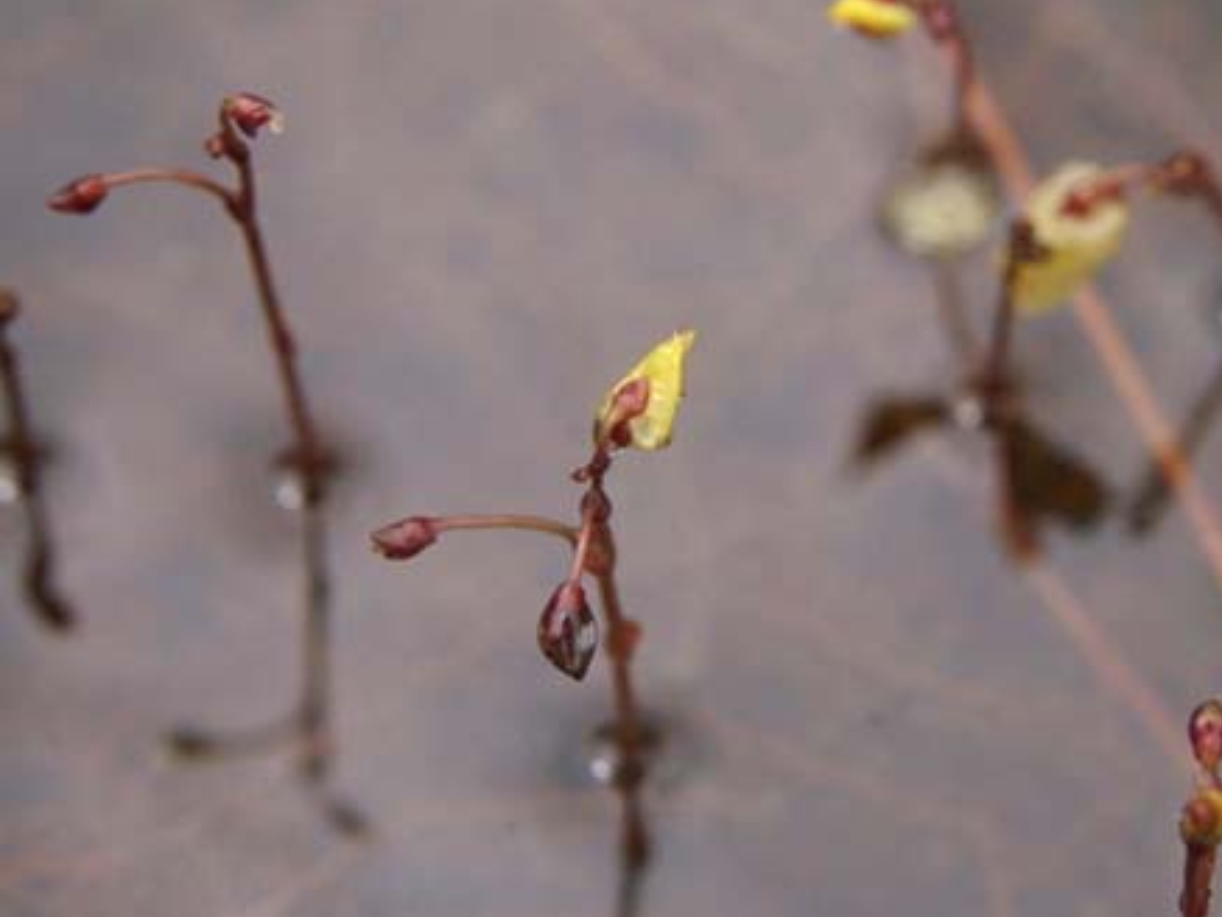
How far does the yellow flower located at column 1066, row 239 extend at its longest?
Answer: 10 millimeters
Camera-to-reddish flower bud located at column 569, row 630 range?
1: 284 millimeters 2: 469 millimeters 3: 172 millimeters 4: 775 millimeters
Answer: 1
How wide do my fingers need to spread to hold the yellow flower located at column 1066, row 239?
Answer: 6 millimeters
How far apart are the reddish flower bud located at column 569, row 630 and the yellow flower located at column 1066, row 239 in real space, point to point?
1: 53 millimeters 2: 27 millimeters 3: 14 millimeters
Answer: 1
